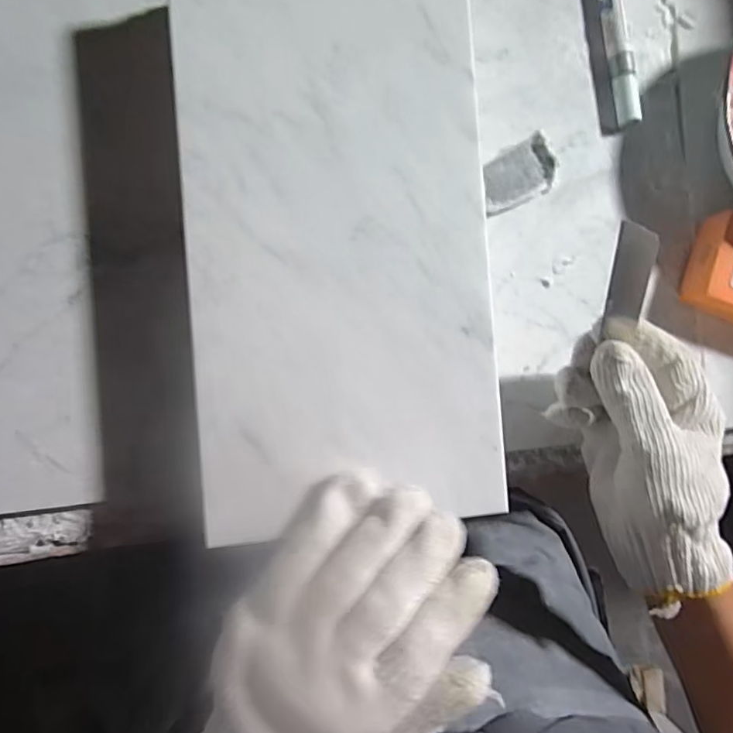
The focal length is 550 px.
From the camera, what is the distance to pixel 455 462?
0.281 metres

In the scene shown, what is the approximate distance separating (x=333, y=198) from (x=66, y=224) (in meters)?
0.160

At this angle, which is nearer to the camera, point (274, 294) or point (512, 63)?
point (274, 294)

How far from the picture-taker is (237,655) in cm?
24.5

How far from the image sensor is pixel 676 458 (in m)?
0.264

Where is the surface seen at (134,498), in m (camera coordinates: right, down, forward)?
(-0.134, 0.077, 0.325)

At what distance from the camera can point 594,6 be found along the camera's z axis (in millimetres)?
358

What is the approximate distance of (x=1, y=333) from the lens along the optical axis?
0.313m

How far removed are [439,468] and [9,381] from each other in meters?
0.241

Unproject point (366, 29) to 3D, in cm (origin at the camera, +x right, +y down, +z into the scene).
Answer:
(0.0, -17.2, 28.0)

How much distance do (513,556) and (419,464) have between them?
0.173 meters

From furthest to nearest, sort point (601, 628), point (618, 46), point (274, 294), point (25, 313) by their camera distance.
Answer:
point (601, 628) → point (618, 46) → point (25, 313) → point (274, 294)

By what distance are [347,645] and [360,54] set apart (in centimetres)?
28.0

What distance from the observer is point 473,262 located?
28.5cm

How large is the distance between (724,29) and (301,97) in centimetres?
30.7

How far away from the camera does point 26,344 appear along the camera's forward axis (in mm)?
314

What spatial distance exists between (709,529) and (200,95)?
12.91 inches

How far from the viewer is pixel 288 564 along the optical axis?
0.835 feet

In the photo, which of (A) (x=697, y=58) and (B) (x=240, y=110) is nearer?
(B) (x=240, y=110)

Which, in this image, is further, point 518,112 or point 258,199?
point 518,112

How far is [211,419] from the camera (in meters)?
0.267

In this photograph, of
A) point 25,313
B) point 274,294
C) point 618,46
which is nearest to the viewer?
point 274,294

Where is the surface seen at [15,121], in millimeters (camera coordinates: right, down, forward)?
(-196, -138, 317)
